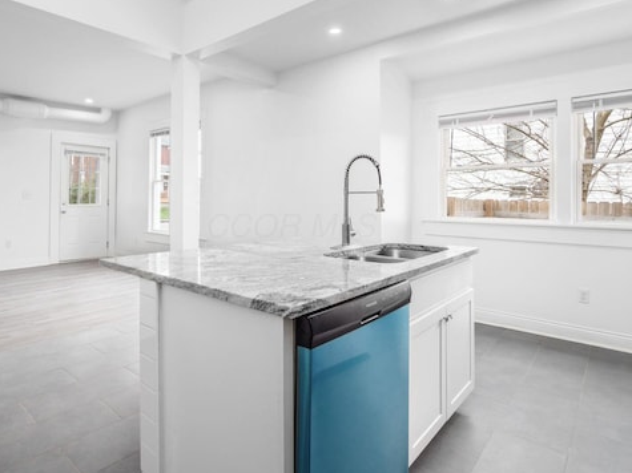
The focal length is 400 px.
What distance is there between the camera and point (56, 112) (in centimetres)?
617

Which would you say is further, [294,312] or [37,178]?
[37,178]

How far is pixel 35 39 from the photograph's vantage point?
382cm

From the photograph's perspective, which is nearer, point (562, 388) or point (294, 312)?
point (294, 312)

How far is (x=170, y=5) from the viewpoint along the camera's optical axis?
3.49m

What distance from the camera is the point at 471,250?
87.9 inches

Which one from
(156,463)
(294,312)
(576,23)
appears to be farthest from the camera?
(576,23)

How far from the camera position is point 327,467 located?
1140 millimetres

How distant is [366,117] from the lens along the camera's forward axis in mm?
3936

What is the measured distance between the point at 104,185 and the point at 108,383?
5.83m

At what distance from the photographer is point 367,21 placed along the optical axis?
3426mm

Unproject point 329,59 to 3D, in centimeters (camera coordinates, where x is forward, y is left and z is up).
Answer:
(424, -13, 190)

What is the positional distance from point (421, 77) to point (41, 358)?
4290 millimetres

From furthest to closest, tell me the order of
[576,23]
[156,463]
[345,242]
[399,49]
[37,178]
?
[37,178]
[399,49]
[576,23]
[345,242]
[156,463]

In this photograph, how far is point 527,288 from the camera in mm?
3828

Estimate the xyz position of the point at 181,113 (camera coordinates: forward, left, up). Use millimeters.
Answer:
(3686, 1279, 1169)

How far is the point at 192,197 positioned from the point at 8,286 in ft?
10.3

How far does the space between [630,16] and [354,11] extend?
195 centimetres

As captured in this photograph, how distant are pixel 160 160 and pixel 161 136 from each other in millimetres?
419

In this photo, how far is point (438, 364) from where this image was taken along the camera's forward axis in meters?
1.89

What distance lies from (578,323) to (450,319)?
2.29 m

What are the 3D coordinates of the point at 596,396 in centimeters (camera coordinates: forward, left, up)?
(256, -168, -96)
